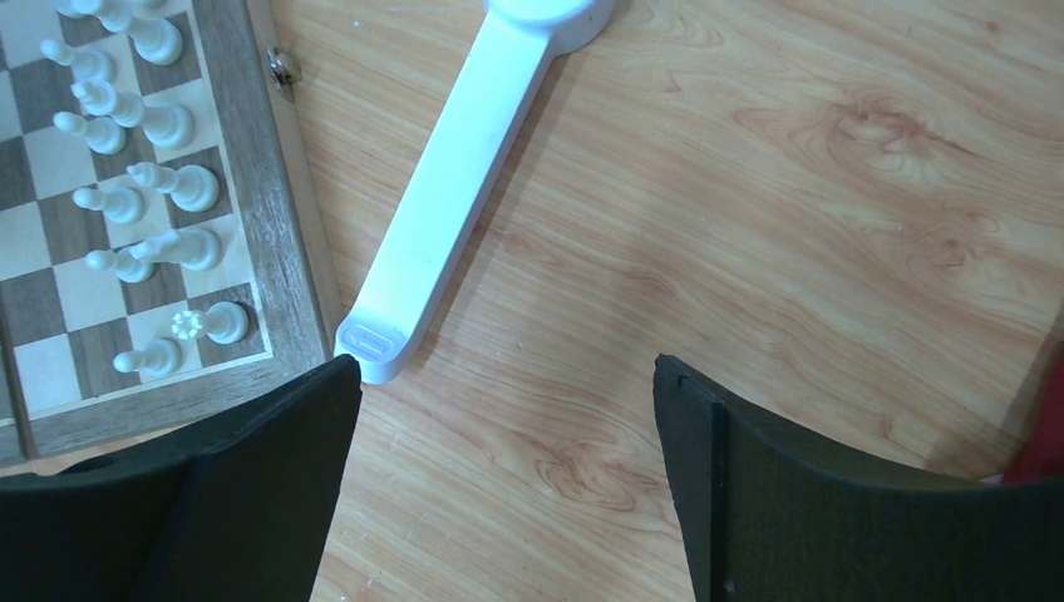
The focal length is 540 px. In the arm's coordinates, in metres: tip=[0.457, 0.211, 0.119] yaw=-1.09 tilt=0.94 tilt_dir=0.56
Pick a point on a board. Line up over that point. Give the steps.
Board: pixel (83, 316)
Where the gripper would land: (536, 355)
Error right in the image ≈ -0.201 m
Error up in the image ≈ 0.018 m
Image right, in the arm's axes = (cos(yaw), sin(yaw)) = (cos(-1.09), sin(-1.09)) = (0.462, -0.887)
Image up, in the arm's axes = (-sin(yaw), cos(yaw)) = (0.887, 0.462)
Move = error right * image right + error up * image up = -0.201 * (0.462, -0.887) + 0.018 * (0.887, 0.462) = (-0.077, 0.187) m
Goal = tip + move = (0.457, 0.211) + (-0.077, 0.187) = (0.380, 0.398) m
Length of the move = sqrt((-0.077)^2 + 0.187^2) = 0.202 m
Lined up to begin with (within 0.02 m)? 0.202 >= 0.02, so no
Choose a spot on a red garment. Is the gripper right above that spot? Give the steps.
Red garment: pixel (1039, 463)
Where the gripper would land: (536, 355)
Error right in the image ≈ 0.191 m
Error up in the image ≈ -0.038 m
Image right, in the arm's axes = (cos(yaw), sin(yaw)) = (cos(-1.09), sin(-1.09)) = (0.462, -0.887)
Image up, in the arm's axes = (-sin(yaw), cos(yaw)) = (0.887, 0.462)
Move = error right * image right + error up * image up = 0.191 * (0.462, -0.887) + (-0.038) * (0.887, 0.462) = (0.055, -0.187) m
Goal = tip + move = (0.457, 0.211) + (0.055, -0.187) = (0.512, 0.024) m
Length of the move = sqrt(0.055^2 + (-0.187)^2) = 0.195 m
Lined up (within 0.02 m)? 0.195 >= 0.02, so no
